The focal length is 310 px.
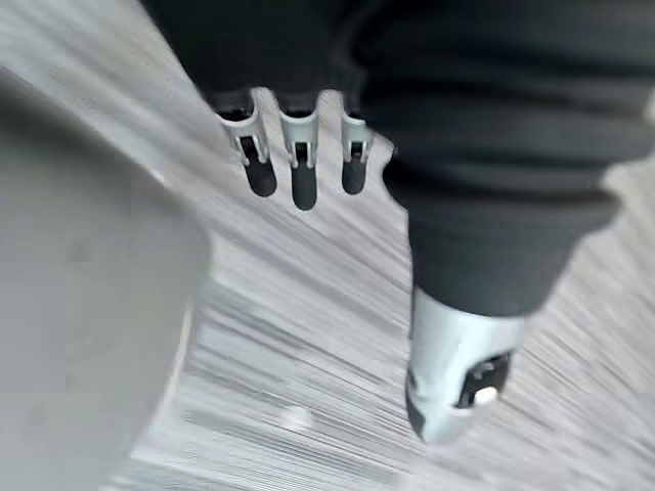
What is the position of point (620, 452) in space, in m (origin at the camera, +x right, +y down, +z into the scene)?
(1.073, 0.749, 1.151)

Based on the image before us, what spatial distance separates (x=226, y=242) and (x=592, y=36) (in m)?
0.544

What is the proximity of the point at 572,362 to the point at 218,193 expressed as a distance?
117.9 centimetres

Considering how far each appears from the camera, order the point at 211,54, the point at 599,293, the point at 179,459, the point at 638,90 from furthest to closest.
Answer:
the point at 599,293 > the point at 179,459 > the point at 211,54 > the point at 638,90

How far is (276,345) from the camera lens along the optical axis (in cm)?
57.2

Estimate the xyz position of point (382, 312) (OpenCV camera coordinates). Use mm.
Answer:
(101, 128, 678)

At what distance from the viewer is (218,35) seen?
6.2 cm

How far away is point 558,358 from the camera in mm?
975

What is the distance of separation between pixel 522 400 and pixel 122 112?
1.145 metres

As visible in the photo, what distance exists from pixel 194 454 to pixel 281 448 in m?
0.151

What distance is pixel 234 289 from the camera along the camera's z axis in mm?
541

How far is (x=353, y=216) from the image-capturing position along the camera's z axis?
654 millimetres

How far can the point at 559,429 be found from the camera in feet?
3.158

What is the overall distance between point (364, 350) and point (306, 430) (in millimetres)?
189

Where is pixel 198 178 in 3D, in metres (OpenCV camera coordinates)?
(-0.231, -0.127, 0.518)

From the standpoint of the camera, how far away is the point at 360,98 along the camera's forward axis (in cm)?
5.8

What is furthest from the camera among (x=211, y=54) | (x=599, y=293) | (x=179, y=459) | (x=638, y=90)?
(x=599, y=293)

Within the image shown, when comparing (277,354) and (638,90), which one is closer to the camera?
(638,90)

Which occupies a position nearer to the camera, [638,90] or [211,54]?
[638,90]

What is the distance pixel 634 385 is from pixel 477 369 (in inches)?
67.10

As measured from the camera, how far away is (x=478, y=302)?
0.059 metres

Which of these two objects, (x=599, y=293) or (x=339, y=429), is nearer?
(x=339, y=429)

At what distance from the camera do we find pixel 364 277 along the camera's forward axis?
0.661 meters
